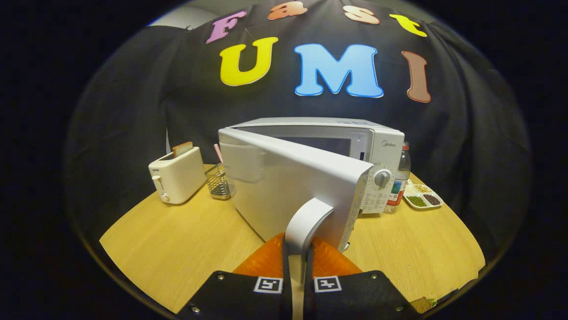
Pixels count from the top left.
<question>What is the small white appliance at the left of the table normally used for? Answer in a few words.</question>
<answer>Toasting bread</answer>
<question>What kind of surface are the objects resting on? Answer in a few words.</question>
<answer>A light wood-look tabletop</answer>
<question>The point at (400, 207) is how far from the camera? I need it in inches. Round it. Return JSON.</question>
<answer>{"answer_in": 14}</answer>
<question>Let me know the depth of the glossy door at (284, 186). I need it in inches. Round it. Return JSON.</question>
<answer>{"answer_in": 6}</answer>
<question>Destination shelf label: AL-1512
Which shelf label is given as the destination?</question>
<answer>The destination shelf label is AL-1512.</answer>
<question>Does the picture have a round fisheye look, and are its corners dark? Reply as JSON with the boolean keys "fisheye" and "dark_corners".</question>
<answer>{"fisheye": true, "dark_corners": true}</answer>
